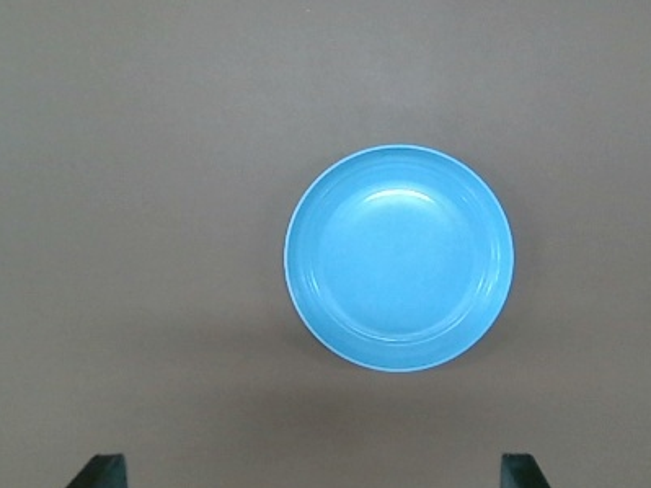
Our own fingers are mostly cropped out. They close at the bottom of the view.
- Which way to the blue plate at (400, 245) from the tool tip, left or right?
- Right.
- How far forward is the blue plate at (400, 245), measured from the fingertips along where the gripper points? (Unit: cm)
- 40.1 centimeters.
